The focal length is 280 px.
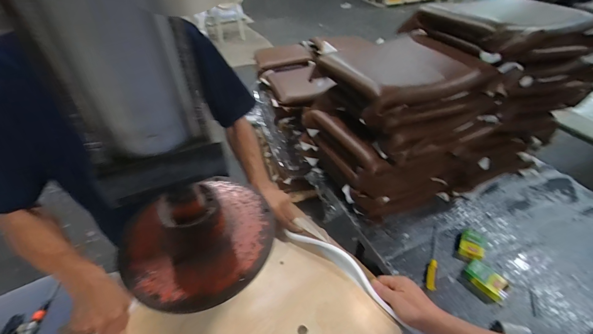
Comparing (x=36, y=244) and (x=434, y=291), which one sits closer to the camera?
(x=36, y=244)

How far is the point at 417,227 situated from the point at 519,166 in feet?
2.157

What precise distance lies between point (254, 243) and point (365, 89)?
2.250 feet

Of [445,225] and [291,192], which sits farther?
[291,192]

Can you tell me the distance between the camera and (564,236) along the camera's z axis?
1.054 metres

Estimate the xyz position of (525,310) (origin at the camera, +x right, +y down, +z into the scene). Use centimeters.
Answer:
(72.4, 45.5, 87.7)

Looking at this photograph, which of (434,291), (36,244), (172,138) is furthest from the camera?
(434,291)

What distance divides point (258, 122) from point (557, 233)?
1.985 m

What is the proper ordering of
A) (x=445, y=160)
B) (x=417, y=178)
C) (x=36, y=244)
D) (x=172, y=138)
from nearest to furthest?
1. (x=172, y=138)
2. (x=36, y=244)
3. (x=445, y=160)
4. (x=417, y=178)

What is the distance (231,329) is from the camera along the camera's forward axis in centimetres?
50.9

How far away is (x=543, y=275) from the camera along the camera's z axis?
971 millimetres

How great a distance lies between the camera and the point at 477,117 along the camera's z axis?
94.1cm

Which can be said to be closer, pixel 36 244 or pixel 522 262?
pixel 36 244

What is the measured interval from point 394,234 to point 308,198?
0.997 metres

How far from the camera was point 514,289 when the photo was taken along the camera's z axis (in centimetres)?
92.0

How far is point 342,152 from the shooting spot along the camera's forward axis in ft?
3.505

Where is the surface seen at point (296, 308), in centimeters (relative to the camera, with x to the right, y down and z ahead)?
(0.0, 27.8, 54.6)

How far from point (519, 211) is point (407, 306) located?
0.965 meters

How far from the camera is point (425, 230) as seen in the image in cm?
112.5

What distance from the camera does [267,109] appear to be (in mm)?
2326

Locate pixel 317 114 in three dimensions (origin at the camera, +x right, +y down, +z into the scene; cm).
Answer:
(8.6, -21.6, 113.1)

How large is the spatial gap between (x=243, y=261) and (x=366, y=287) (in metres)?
0.405

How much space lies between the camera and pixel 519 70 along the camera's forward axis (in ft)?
2.846
